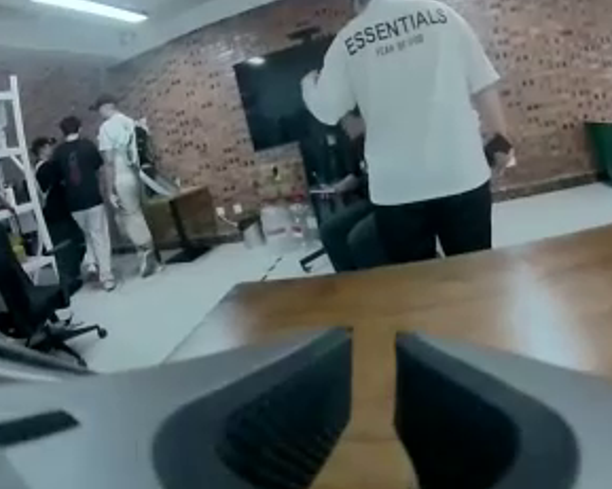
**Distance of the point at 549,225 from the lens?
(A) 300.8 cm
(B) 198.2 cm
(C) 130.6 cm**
B

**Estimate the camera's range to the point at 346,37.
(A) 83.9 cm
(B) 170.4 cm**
A

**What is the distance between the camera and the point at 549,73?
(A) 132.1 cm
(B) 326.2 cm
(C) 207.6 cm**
C

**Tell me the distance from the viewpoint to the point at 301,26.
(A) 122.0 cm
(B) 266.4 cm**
B

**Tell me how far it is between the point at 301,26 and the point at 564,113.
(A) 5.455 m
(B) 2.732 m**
B

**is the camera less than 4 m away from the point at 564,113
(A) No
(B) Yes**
B

